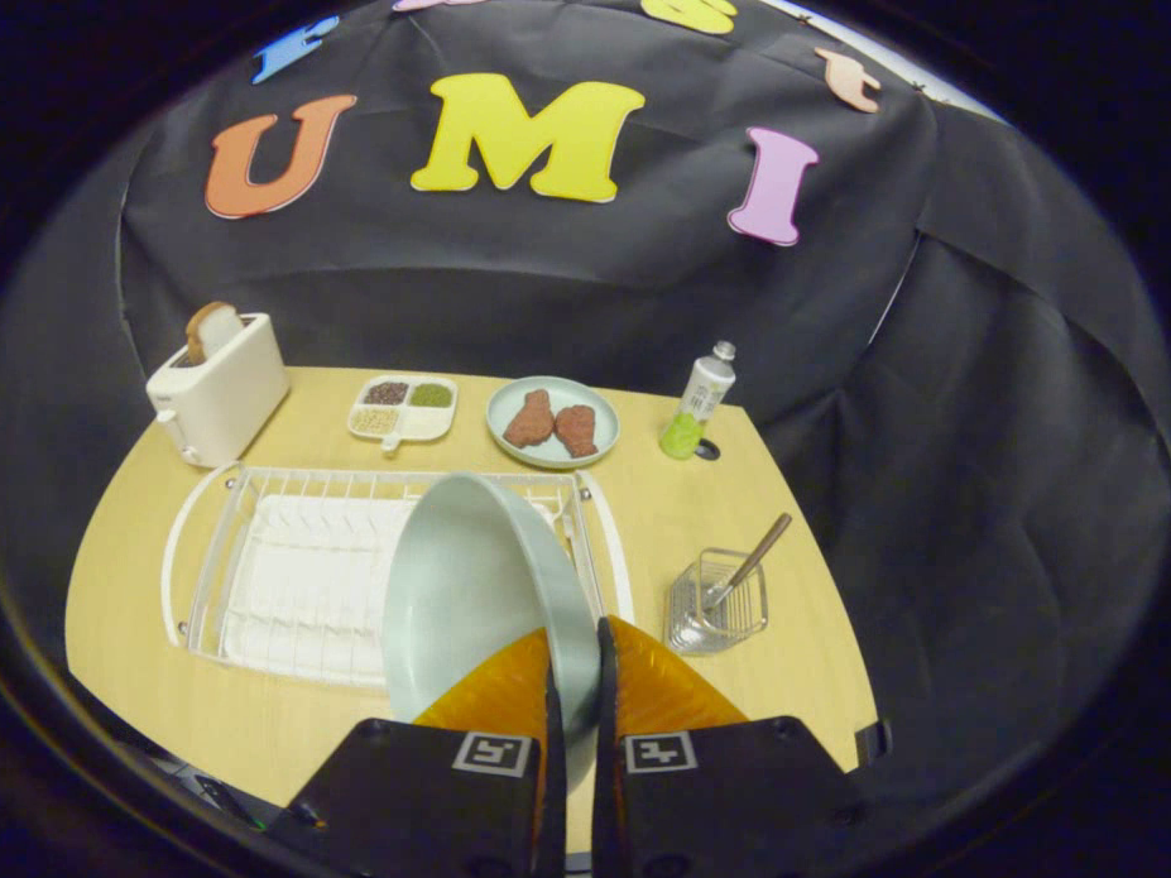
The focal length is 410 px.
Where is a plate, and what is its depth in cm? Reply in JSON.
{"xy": [569, 393], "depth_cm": 68.9}
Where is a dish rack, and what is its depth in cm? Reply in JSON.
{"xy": [288, 601], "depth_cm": 32.6}
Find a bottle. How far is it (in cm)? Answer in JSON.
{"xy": [715, 374], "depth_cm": 52.3}
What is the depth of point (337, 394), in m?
0.60
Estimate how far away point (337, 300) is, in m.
0.60
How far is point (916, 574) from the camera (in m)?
0.65
